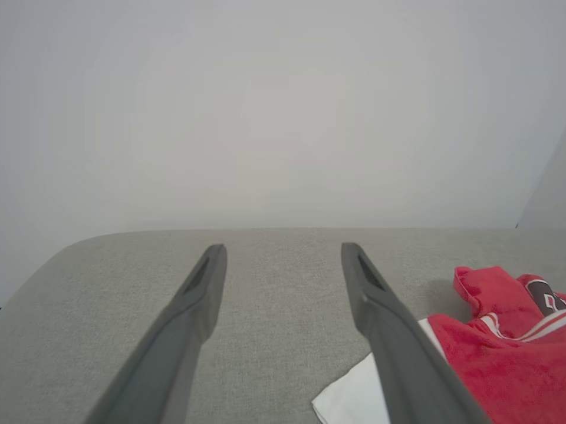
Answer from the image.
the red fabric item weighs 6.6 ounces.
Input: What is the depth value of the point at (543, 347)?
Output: 22.2 cm
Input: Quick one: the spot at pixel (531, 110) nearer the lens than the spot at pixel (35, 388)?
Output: No
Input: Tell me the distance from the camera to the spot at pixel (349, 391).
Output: 23.3 cm
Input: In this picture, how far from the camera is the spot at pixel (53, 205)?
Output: 57.3 cm
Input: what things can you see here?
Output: two gripper fingers, a red fabric item with white stripes, a flat white piece, a grey surface and a pale wall.
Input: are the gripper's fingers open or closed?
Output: open
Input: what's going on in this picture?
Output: a gripper's two dark fingers reach over a grey surface with a crumpled red cloth and a white cloth or sheet at the right, in front of a plain pale wall.
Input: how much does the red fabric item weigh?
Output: 6.6 ounces
